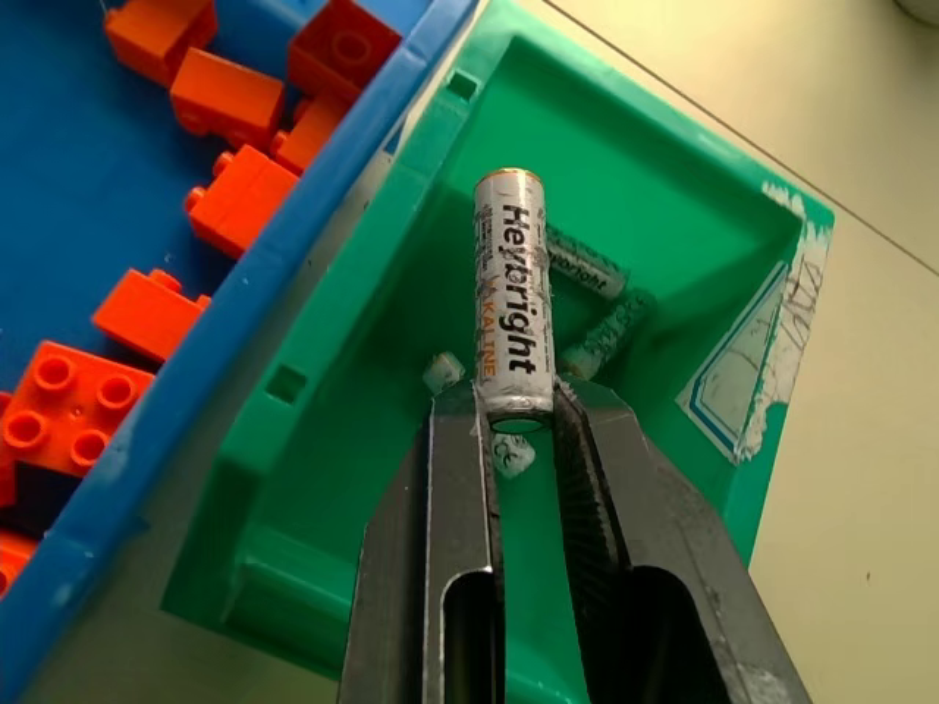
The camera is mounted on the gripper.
The physical width of the battery at (514, 294) comes out to 14 mm.
Out of the orange brick at (223, 99) and the battery at (514, 294), the one further from the camera is the orange brick.
The depth at the orange curved block at (74, 396) is 148 mm.
The real width of the orange brick at (223, 99) is roughly 23 mm.
